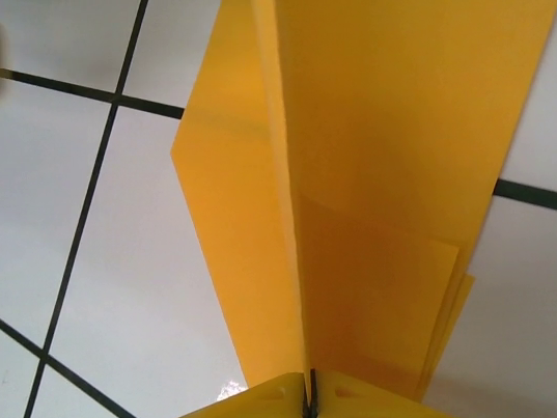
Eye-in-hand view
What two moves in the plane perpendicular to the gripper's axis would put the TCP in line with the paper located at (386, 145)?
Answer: You'd move 1.9 centimetres to the right and 4.9 centimetres up.
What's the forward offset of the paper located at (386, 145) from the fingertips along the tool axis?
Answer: Around 3.4 centimetres to go.
